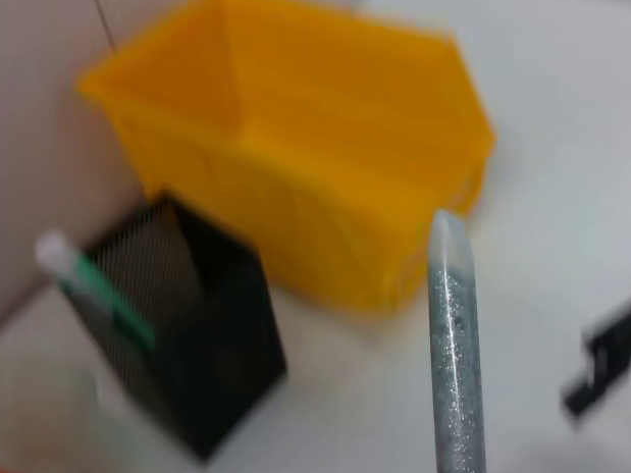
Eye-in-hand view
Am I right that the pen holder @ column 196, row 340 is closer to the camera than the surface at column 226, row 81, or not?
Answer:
Yes
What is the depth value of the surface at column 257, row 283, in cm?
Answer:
30.7 cm
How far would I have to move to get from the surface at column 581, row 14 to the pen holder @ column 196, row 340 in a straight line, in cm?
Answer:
48.4 cm
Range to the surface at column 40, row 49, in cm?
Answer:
38.5 cm
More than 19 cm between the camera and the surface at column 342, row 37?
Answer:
Yes
